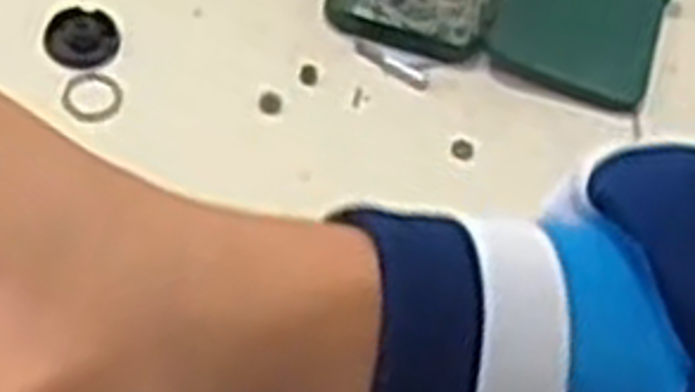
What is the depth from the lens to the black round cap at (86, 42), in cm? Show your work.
Edges: (41, 38), (121, 38)
Actual size across the line of sight ~ 6.0 cm
Size in the image = 121 - 41 = 80 px
Focal length ~ 1700 px
Depth = focal length * actual size / size in the image = 1700 * 6.0 / 80 = 127.5 cm
